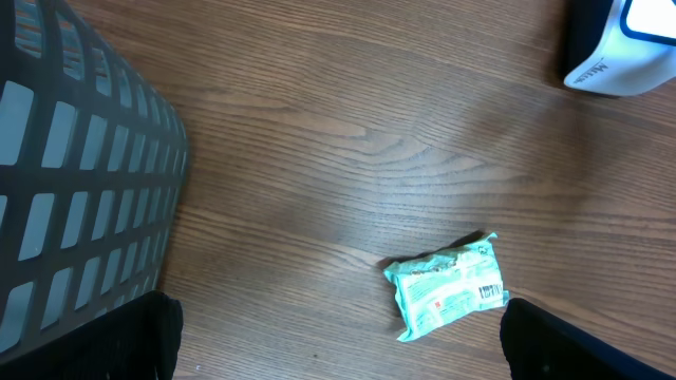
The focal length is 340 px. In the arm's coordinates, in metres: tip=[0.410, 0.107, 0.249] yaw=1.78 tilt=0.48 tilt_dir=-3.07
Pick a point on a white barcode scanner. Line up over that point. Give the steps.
White barcode scanner: pixel (620, 54)
Where the gripper would land: (319, 229)
Gap right in the picture: about 0.266 m
Gap up in the picture: about 0.164 m
Picture right, in the arm's axes = (cos(yaw), sin(yaw)) = (cos(1.78), sin(1.78)) = (-0.208, 0.978)
Picture up, in the arm's axes = (-sin(yaw), cos(yaw)) = (-0.978, -0.208)
Move = gap right * picture right + gap up * picture up = 0.266 * (-0.208, 0.978) + 0.164 * (-0.978, -0.208) = (-0.216, 0.226) m
New position = tip + move = (0.410, 0.107) + (-0.216, 0.226) = (0.194, 0.333) m
Length of the move = sqrt((-0.216)^2 + 0.226^2) = 0.313 m
Lined up already (within 0.02 m)? 0.313 >= 0.02, so no
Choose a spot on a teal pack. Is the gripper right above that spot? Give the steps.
Teal pack: pixel (449, 281)
Where the gripper would land: (319, 229)
Gap right in the picture: about 0.127 m
Gap up in the picture: about -0.047 m
Picture right, in the arm's axes = (cos(yaw), sin(yaw)) = (cos(1.78), sin(1.78)) = (-0.208, 0.978)
Picture up, in the arm's axes = (-sin(yaw), cos(yaw)) = (-0.978, -0.208)
Move = gap right * picture right + gap up * picture up = 0.127 * (-0.208, 0.978) + (-0.047) * (-0.978, -0.208) = (0.020, 0.134) m
New position = tip + move = (0.410, 0.107) + (0.020, 0.134) = (0.430, 0.241) m
Length of the move = sqrt(0.020^2 + 0.134^2) = 0.135 m
Lined up (within 0.02 m)? 0.135 >= 0.02, so no
